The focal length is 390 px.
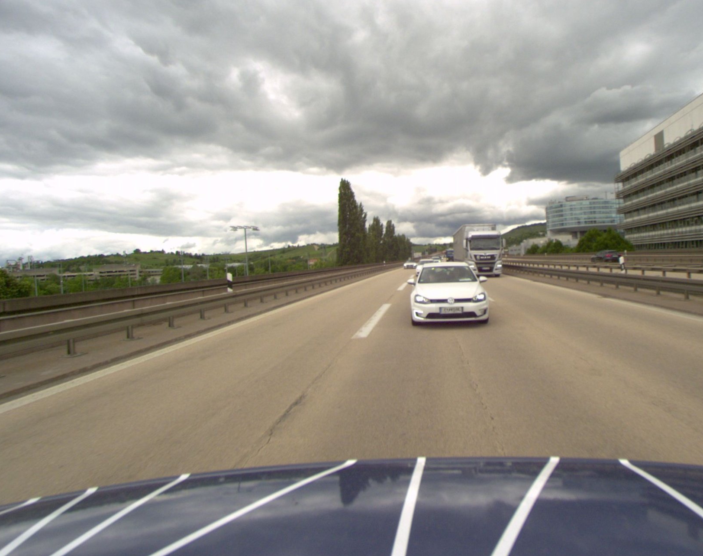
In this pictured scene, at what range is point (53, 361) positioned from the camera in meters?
8.18

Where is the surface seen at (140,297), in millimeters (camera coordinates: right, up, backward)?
(-4979, -432, -10807)

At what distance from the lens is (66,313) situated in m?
9.02

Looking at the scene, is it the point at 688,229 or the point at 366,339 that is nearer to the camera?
the point at 366,339

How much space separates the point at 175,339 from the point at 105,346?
124 cm

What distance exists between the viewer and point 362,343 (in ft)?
26.9

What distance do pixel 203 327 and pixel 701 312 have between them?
489 inches

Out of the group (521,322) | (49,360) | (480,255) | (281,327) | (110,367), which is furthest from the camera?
(480,255)

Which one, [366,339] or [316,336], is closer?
[366,339]

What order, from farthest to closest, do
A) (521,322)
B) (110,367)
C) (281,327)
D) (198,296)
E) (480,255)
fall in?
(480,255) → (198,296) → (281,327) → (521,322) → (110,367)

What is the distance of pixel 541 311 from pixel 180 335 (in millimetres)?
9273

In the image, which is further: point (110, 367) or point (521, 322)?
point (521, 322)

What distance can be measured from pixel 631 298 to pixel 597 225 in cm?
7043

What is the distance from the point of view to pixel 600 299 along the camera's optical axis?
12.3 metres

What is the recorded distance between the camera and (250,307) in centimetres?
1524

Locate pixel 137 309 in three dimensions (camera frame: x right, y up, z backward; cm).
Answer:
(-506, -74, -1085)

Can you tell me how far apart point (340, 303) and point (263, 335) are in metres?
6.10

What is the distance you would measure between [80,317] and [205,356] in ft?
10.2

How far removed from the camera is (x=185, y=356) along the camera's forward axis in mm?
8143

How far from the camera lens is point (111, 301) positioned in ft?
32.6

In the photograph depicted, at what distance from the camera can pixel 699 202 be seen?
5927cm

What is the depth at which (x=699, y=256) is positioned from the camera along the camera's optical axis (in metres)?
26.3

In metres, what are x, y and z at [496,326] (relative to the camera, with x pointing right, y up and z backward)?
(3.41, -1.12, -8.73)
